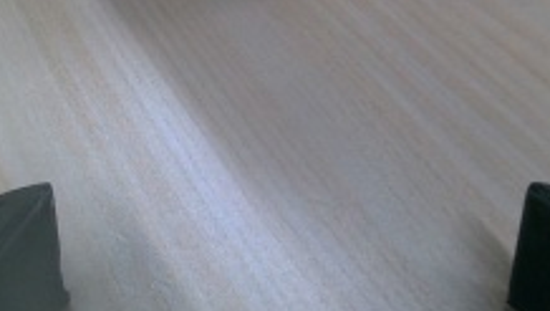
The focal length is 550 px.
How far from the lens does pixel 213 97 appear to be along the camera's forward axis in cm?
15.8

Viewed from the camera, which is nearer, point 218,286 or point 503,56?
point 218,286

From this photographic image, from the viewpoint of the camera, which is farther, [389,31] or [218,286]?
[389,31]

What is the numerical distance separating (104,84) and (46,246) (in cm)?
7.8

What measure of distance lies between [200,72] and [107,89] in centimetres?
2.8

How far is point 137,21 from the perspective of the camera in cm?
17.3

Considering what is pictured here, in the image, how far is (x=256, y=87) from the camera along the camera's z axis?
160 mm

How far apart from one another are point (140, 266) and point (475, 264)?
80 mm

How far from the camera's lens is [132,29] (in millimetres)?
171

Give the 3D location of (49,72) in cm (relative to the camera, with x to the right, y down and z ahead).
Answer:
(-6.8, -2.5, 16.1)

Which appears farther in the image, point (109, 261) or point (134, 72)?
point (134, 72)

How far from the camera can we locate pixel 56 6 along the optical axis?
0.577 feet

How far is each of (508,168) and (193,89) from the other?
88 mm

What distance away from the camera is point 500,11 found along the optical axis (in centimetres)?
17.8

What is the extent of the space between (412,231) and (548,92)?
6.2 cm

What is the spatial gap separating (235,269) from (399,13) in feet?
0.321

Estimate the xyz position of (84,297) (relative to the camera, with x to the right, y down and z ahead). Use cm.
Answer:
(-4.5, 3.3, 12.6)

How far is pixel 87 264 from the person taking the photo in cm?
13.0

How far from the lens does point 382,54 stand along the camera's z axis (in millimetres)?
168

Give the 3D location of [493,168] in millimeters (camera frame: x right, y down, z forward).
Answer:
(57, 3, 148)

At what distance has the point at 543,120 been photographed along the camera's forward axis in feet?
0.513
